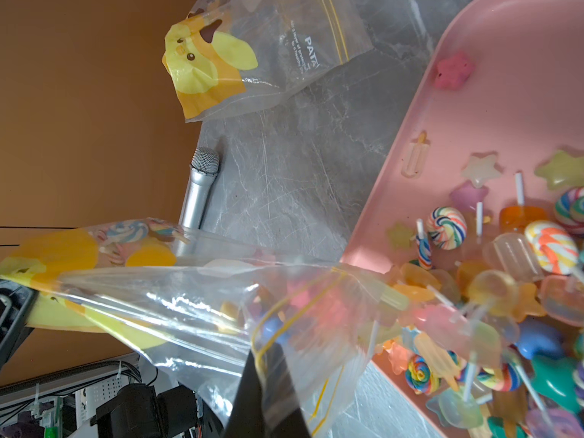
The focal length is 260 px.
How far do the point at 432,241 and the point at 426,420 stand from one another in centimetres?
12.0

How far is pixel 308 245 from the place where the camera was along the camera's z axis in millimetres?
297

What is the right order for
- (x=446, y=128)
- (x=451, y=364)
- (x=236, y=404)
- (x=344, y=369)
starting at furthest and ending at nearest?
(x=446, y=128)
(x=451, y=364)
(x=344, y=369)
(x=236, y=404)

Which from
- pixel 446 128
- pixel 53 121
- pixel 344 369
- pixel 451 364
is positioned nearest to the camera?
pixel 344 369

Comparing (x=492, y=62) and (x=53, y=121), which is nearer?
(x=492, y=62)

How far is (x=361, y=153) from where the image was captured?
0.847 feet

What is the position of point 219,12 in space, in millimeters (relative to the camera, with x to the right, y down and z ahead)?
(-73, -191, 242)

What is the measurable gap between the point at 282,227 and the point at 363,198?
0.113m

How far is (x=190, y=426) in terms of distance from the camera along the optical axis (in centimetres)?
41.9

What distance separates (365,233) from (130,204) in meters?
0.501

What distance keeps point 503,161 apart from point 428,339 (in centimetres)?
11.9

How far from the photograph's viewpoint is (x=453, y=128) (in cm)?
20.3

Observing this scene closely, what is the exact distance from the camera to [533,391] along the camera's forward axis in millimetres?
151

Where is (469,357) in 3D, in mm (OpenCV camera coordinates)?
(96, 71, 154)

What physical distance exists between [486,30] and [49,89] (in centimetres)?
55.5

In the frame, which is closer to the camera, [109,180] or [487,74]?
[487,74]

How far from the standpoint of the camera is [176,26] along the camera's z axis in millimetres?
247

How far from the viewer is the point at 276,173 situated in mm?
339

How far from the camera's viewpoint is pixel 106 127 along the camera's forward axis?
434 mm

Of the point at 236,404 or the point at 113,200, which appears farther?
the point at 113,200

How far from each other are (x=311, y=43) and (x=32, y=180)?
50.0 cm

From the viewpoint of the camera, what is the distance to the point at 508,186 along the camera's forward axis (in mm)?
181

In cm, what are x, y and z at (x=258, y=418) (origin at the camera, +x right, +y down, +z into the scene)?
(-0.9, 4.5, 6.3)
